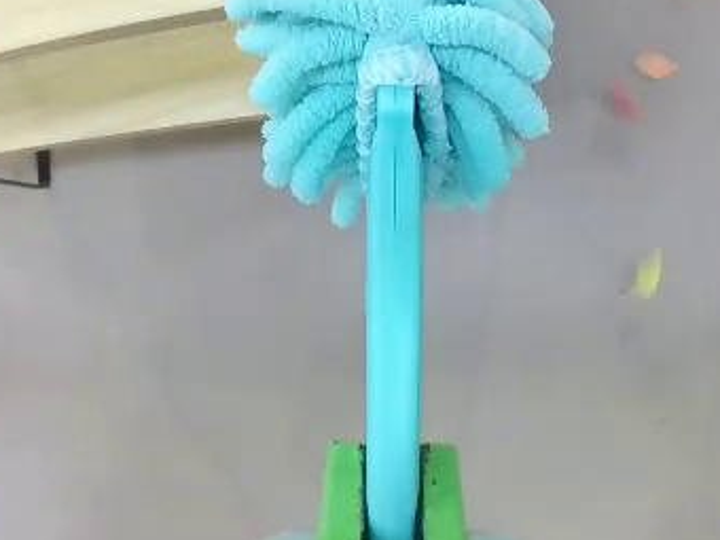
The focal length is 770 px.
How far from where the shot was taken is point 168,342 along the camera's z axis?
618mm

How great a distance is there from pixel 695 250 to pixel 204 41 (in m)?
0.381

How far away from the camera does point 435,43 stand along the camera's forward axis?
12.6 cm

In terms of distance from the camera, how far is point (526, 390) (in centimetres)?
56.7

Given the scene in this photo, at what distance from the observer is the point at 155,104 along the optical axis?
1.442 ft

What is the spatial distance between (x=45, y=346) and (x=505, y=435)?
0.401 meters

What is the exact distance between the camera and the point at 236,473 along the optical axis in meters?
0.611

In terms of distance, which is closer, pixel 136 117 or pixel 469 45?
pixel 469 45

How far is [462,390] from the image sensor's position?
22.66 inches

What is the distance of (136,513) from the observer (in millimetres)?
629

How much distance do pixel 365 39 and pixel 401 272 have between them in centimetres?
4.0

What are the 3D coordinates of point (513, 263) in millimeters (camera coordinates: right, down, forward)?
(115, -5, 565)

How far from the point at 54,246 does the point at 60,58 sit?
23.0cm

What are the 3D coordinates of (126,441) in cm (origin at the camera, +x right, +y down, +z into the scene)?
(-20.1, 14.8, 62.8)

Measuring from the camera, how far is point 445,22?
0.123m

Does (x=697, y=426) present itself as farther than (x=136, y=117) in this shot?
Yes

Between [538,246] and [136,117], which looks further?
[538,246]

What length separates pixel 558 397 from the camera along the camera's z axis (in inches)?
22.16

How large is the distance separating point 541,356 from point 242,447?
250 mm

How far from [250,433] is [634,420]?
0.996 feet

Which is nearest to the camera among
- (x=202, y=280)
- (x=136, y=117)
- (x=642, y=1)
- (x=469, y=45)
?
(x=469, y=45)

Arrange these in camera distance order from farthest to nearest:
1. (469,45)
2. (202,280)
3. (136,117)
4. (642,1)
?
(202,280) > (642,1) > (136,117) > (469,45)

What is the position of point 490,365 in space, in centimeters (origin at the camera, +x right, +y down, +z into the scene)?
(9.9, 7.2, 57.1)
